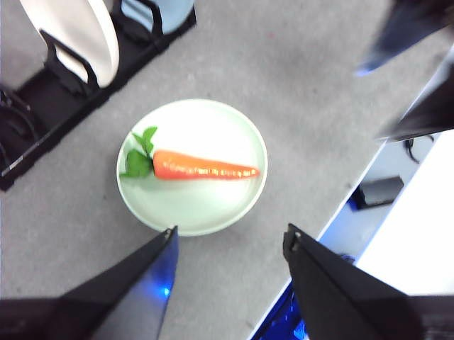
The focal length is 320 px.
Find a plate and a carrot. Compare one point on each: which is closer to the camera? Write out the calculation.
Plate: pixel (199, 127), depth ≈ 47.8 cm
Carrot: pixel (171, 166), depth ≈ 42.3 cm
Compare the depths: 42.3 < 47.8
Answer: carrot
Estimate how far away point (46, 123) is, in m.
0.475
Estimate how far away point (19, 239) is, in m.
0.417
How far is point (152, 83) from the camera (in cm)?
51.8
